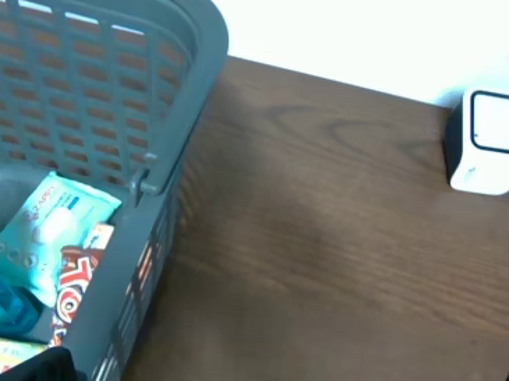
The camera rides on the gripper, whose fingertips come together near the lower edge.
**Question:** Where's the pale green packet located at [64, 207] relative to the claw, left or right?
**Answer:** left

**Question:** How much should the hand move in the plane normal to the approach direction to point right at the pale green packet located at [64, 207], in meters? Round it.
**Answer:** left 0.22 m, then down 0.12 m

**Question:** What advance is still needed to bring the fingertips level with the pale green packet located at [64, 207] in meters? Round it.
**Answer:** about 0.33 m

